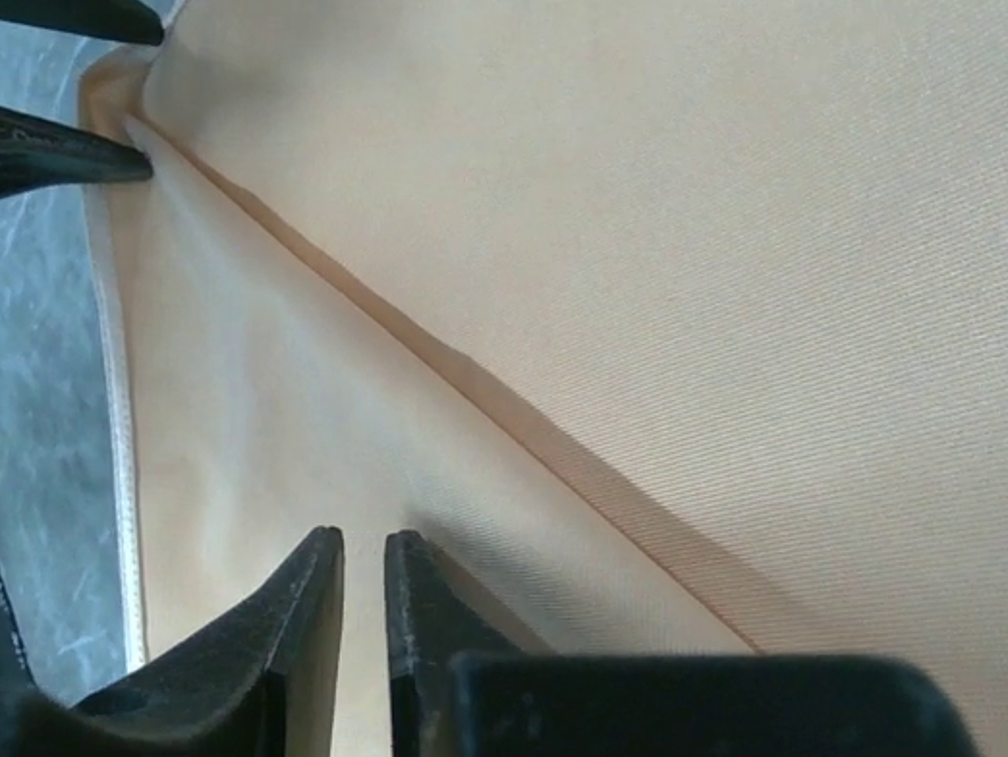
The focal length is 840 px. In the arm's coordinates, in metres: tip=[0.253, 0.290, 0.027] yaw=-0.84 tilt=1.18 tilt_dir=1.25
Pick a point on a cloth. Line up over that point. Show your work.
Cloth: pixel (663, 286)
Where the gripper would land: (419, 544)
Error right in the picture: about 0.053 m
Error up in the picture: about 0.038 m
Picture right, in the arm's axes = (cos(yaw), sin(yaw)) = (cos(-0.84), sin(-0.84)) = (0.667, -0.745)
Picture up, in the arm's axes = (-sin(yaw), cos(yaw)) = (0.745, 0.667)
Move = error right * picture right + error up * picture up = 0.053 * (0.667, -0.745) + 0.038 * (0.745, 0.667) = (0.064, -0.014) m
Goal = tip + move = (0.253, 0.290) + (0.064, -0.014) = (0.317, 0.276) m
Distance to move = sqrt(0.064^2 + (-0.014)^2) = 0.066 m
Lined up before moving (within 0.02 m)? 0.066 >= 0.02, so no
